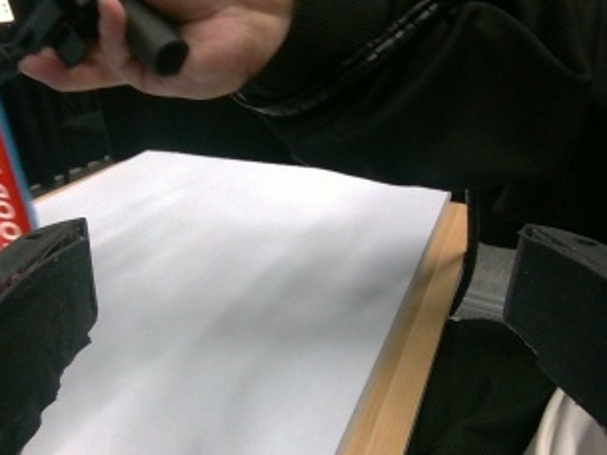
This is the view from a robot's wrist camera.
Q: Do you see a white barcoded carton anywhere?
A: no
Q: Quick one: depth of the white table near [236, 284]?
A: 0.38 metres
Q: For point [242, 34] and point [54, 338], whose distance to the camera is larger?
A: point [242, 34]
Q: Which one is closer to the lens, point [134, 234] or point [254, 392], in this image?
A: point [254, 392]
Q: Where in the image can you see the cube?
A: cube not found
